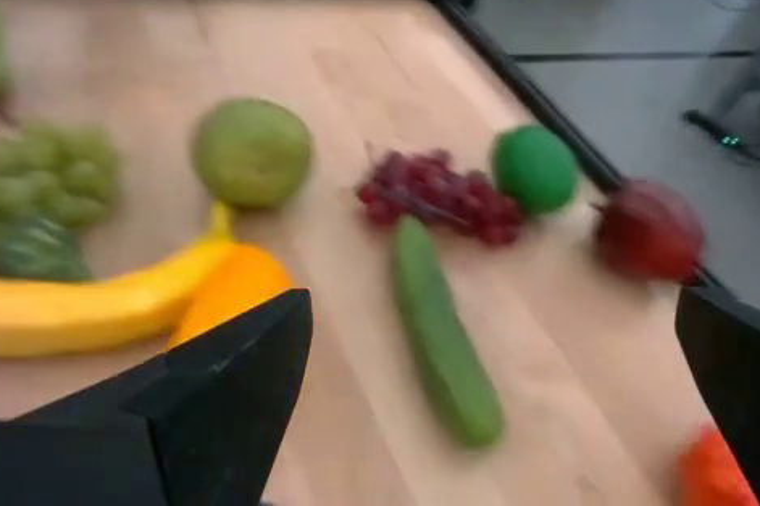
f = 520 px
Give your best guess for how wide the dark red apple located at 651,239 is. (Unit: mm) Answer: about 79 mm
